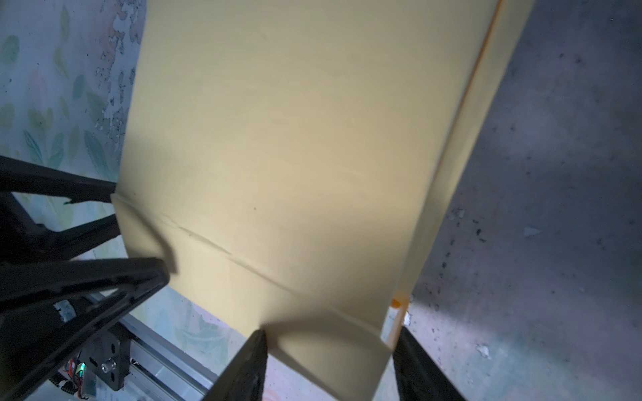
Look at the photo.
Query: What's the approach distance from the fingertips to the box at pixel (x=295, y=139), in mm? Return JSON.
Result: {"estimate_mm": 17}
